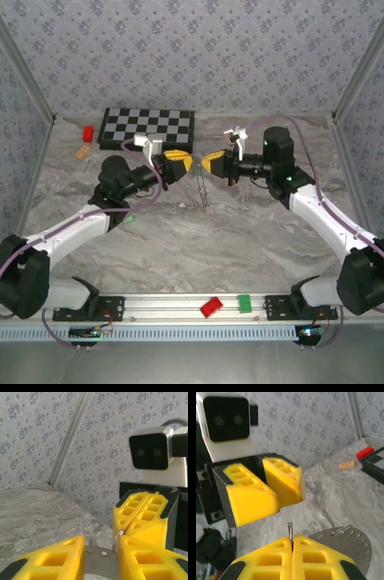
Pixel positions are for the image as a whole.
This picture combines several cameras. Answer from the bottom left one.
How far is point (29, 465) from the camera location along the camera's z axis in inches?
27.17

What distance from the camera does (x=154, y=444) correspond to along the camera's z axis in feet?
0.513

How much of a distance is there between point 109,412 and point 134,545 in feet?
2.406

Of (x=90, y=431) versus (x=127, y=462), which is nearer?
(x=127, y=462)

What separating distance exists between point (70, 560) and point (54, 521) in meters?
0.541

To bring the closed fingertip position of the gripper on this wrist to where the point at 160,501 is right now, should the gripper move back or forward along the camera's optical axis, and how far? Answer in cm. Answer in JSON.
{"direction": "forward", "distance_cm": 5.2}

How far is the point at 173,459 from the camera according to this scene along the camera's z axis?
0.538ft

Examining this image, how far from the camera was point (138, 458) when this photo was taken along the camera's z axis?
173 millimetres

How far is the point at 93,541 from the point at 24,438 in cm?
47.1

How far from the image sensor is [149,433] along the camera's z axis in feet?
0.504

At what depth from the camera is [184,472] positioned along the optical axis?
166mm

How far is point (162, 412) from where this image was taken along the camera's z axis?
618 millimetres

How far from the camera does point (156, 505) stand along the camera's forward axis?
139 mm

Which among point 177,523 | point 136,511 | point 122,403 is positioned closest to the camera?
point 136,511

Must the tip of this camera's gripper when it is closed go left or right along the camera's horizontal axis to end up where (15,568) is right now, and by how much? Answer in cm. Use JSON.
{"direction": "left", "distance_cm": 3.4}

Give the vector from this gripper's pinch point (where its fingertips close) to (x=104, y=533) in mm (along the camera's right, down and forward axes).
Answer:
(40, 163, 550)

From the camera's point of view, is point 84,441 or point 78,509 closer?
point 78,509

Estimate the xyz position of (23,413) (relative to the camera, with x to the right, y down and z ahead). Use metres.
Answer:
(-0.247, -0.251, 0.536)

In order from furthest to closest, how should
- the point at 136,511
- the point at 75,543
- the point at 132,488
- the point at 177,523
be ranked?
the point at 132,488
the point at 177,523
the point at 136,511
the point at 75,543

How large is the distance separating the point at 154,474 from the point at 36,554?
15.7 centimetres

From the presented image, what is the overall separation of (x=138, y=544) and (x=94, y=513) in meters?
0.748

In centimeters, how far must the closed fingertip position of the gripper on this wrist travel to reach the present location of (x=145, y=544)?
2.8

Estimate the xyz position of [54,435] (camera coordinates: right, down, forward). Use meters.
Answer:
(-0.183, -0.238, 0.727)

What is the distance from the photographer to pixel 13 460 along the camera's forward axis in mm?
607

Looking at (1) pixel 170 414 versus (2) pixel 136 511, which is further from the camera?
(1) pixel 170 414

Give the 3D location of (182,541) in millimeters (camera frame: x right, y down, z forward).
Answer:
(96, 60, 162)

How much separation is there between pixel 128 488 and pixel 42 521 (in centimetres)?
43.5
